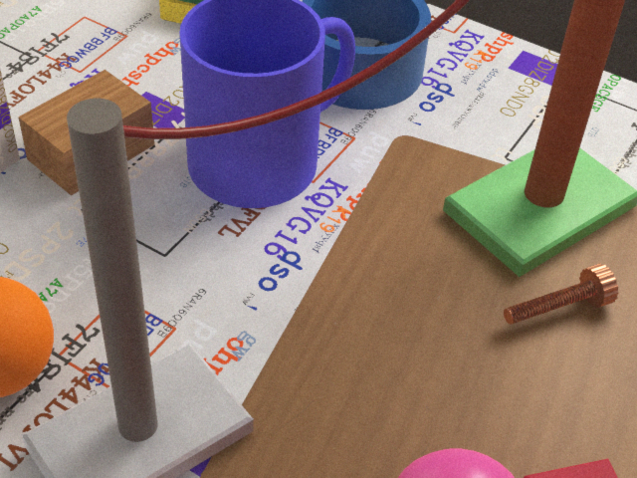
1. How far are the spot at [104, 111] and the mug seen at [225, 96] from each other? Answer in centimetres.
22.1cm
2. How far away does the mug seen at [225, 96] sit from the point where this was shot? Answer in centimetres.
60.5cm
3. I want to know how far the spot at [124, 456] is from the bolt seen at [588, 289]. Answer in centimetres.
28.0cm
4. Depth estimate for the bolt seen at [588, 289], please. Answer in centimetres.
61.5cm
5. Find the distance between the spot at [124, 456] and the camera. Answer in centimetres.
52.5cm
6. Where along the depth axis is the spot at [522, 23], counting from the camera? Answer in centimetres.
106.0cm
